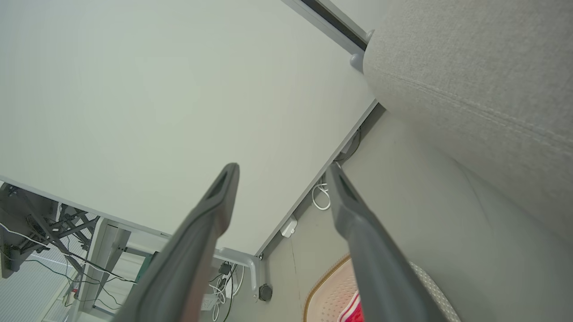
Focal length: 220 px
The camera depth at the spot at pixel [130, 91] is 64.4 centimetres.
Between the basket seen at [327, 277] and the seat seen at [470, 67], the lens is nearest to the seat.
The spot at pixel [234, 283] and the spot at pixel [128, 124] differ in depth, and the closer of them is the spot at pixel [128, 124].
Ranking the spot at pixel [204, 34] and the spot at pixel [371, 191] by depth, the farther comes out as the spot at pixel [371, 191].
